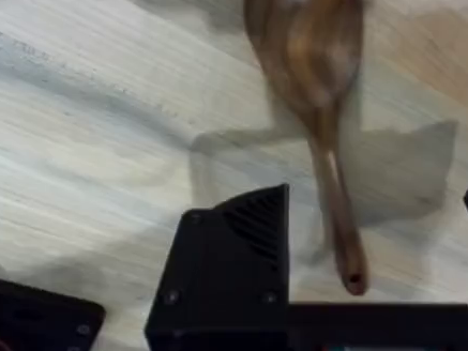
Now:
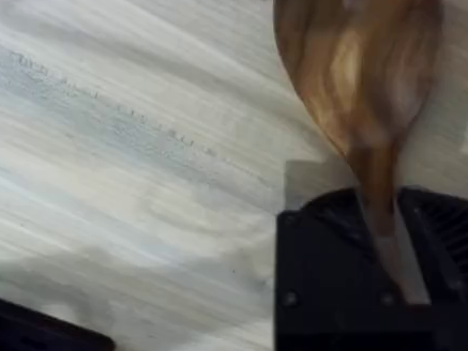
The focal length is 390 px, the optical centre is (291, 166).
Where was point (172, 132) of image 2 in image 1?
[160, 106]
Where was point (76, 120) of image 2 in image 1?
[74, 99]
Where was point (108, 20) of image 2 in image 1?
[105, 14]
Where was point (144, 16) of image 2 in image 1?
[135, 10]
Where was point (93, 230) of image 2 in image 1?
[86, 200]
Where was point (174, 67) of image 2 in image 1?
[160, 52]
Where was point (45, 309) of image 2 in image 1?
[36, 283]
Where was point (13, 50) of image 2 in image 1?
[17, 40]
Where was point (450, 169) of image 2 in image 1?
[376, 125]
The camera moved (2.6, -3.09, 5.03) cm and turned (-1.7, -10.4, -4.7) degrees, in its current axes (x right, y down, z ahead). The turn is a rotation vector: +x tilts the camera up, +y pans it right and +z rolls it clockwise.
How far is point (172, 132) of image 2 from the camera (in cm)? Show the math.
Same point in image 1: (160, 106)
Lens distortion: small
Without the rotation = (160, 106) rotated by (1.7, 10.4, 4.7) degrees = (240, 89)
Disparity in x = 240 - 172 = 68 px
Pixels from centre = 240 - 291 = -51 px
Depth = (focal length × move right - pixels from centre × move ahead) / disparity = (390 × 2.6 - (-51) × 5.03) / 68 = (1014 - (-256.53)) / 68 = 1270.53 / 68 = 18.7 cm
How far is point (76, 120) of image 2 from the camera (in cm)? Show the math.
Same point in image 1: (74, 99)
Lens distortion: small
Without the rotation = (74, 99) rotated by (1.7, 10.4, 4.7) degrees = (164, 79)
Disparity in x = 164 - 76 = 88 px
Pixels from centre = 164 - 291 = -127 px
Depth = (focal length × move right - pixels from centre × move ahead) / disparity = (390 × 2.6 - (-127) × 5.03) / 88 = (1014 - (-638.81)) / 88 = 1652.81 / 88 = 18.8 cm
